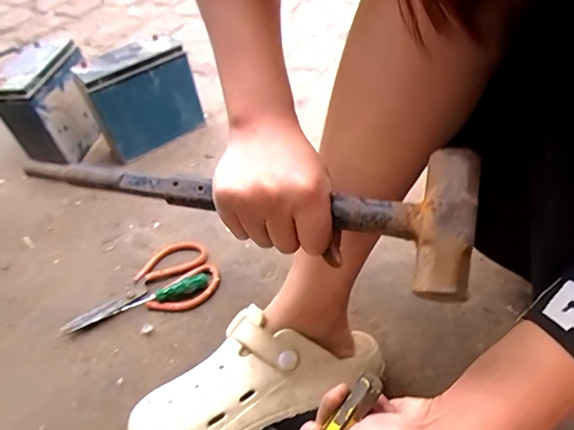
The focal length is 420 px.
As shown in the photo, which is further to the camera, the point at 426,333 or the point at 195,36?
the point at 195,36

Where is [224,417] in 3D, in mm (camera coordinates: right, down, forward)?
(-54, 176, 372)

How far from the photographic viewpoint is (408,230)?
0.289 meters

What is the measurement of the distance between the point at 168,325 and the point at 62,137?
1.394 feet

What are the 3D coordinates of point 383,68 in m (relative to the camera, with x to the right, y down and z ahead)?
(0.072, -0.109, 0.310)

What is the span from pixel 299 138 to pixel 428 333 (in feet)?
1.058

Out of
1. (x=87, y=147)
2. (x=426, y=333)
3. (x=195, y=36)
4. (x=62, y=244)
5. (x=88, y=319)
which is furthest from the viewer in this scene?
(x=195, y=36)

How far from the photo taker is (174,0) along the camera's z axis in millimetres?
1293

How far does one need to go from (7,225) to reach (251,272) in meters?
0.436

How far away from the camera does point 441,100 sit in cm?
31.3

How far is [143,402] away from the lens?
390mm

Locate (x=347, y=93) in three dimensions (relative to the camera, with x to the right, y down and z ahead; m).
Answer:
(0.049, -0.098, 0.337)

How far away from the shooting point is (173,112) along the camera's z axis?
2.636 ft

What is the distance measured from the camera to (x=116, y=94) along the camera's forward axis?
71.2cm

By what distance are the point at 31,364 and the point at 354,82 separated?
0.513 metres

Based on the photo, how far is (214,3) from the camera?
12.97 inches

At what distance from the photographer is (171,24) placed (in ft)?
3.900

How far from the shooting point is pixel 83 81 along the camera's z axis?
67.6cm

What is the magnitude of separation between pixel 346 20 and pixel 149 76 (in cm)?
66.8

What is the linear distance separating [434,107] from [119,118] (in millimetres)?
580

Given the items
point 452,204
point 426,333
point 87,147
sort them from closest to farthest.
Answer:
1. point 452,204
2. point 426,333
3. point 87,147

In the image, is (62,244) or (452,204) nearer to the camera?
(452,204)

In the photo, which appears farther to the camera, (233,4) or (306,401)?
(306,401)
